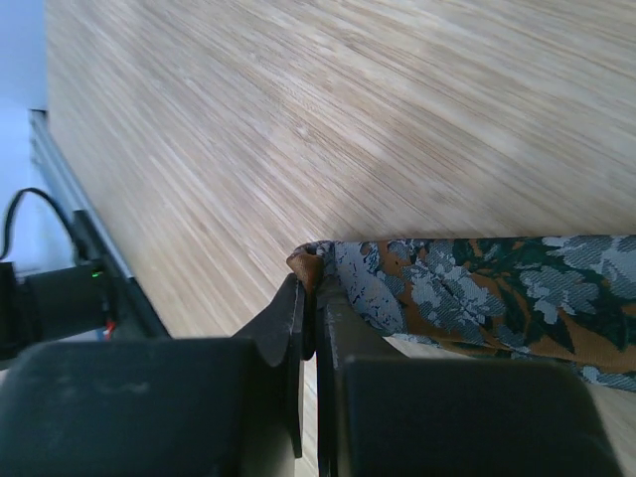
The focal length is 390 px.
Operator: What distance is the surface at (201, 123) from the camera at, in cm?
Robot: I'd estimate 22.1 centimetres.
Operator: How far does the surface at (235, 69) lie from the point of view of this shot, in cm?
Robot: 19.0 centimetres, roughly.
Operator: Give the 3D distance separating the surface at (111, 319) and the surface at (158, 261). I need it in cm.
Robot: Just about 10.7 centimetres.
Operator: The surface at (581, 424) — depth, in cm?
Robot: It's about 3.1 centimetres away.
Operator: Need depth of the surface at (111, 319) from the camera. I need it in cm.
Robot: The depth is 35.6 centimetres.
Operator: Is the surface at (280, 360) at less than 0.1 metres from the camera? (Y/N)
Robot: Y
